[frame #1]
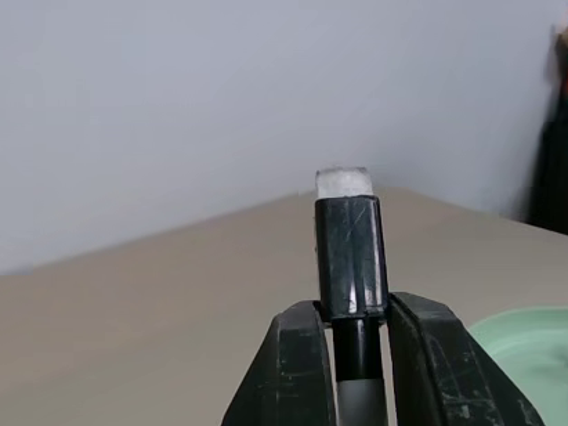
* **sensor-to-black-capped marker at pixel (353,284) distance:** 4.1 inches.
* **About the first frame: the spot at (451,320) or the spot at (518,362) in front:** The spot at (451,320).
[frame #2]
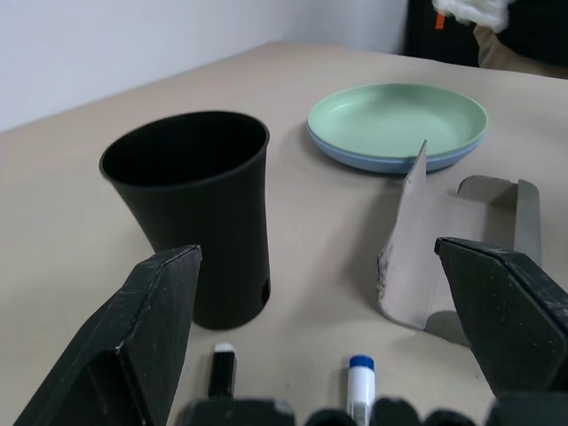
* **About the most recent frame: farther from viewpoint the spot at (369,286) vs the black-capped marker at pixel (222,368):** The spot at (369,286).
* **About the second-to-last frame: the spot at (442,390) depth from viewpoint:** 2.6 inches.
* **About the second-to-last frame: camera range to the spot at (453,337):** 3.1 inches.
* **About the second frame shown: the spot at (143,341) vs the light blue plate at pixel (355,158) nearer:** The spot at (143,341).
